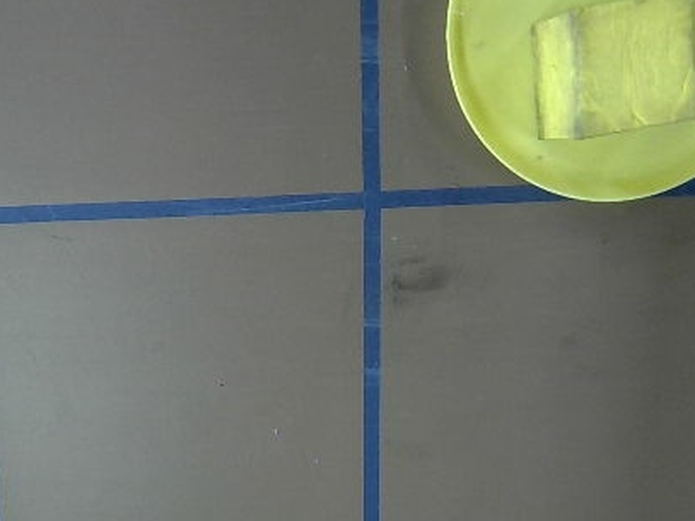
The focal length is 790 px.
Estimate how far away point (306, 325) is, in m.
0.478
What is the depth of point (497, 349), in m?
0.478
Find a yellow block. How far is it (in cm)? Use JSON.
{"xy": [615, 65], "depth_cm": 38.1}
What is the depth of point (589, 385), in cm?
48.1
